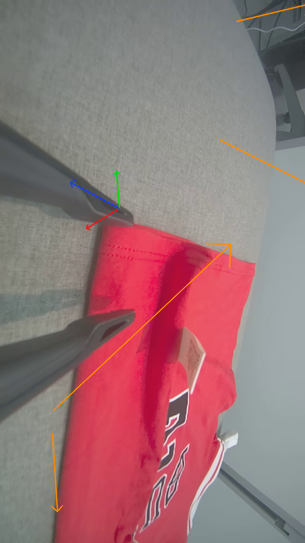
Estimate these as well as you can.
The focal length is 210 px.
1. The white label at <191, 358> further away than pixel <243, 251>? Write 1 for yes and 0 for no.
0
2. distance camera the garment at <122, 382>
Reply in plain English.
Approximately 13.9 cm.
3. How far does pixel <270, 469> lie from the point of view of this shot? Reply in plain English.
It's about 51.4 cm away.
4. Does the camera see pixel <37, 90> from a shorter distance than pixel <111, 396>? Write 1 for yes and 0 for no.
1
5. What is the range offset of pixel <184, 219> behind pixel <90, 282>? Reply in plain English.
Close to 4.9 cm.
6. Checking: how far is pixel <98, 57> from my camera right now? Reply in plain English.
Approximately 11.0 cm.
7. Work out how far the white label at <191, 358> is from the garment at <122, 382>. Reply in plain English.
Roughly 4.9 cm.
